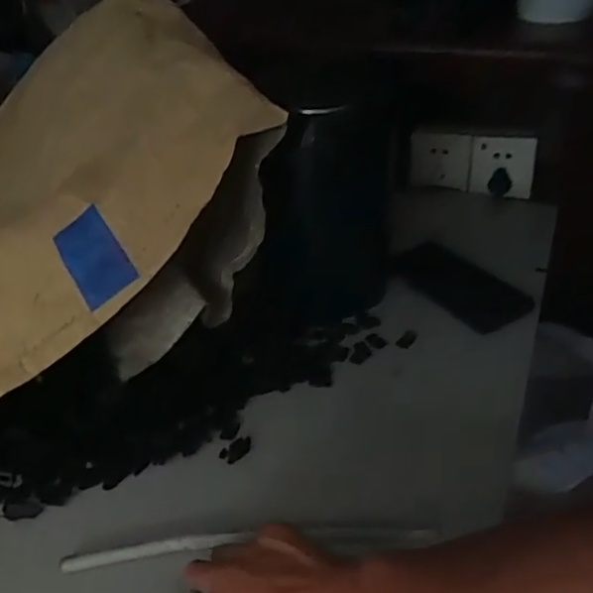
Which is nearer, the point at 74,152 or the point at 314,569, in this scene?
the point at 314,569

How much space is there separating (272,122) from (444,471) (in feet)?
1.15

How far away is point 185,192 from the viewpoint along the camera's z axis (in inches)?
21.07

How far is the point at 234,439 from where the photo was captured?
0.54 m

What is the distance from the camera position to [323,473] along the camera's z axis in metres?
0.57

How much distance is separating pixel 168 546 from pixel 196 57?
17.16 inches

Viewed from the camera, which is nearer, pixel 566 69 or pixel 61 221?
pixel 61 221

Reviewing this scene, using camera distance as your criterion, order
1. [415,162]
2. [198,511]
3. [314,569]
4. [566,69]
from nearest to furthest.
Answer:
[314,569] → [198,511] → [566,69] → [415,162]

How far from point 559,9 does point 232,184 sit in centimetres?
48.0

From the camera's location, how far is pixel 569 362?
2.608 feet

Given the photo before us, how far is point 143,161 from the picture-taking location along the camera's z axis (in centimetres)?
56.0

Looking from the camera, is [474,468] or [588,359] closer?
[474,468]

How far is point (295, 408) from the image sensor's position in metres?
0.58

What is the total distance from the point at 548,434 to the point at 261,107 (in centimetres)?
51.0

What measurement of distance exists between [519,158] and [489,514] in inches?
20.17

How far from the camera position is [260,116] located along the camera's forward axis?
0.51 m

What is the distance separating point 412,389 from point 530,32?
0.47m

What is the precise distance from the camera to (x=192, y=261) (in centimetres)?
61.2

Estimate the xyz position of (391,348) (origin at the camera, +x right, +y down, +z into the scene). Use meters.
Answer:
(0.096, 0.053, 0.635)

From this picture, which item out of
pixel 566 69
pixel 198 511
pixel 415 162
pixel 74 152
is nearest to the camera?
pixel 198 511

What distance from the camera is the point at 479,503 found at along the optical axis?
57.8 cm

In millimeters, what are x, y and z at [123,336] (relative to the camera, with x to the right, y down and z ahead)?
(-170, 39, 614)

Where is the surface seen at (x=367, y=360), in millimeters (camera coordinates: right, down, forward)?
(71, 64, 624)
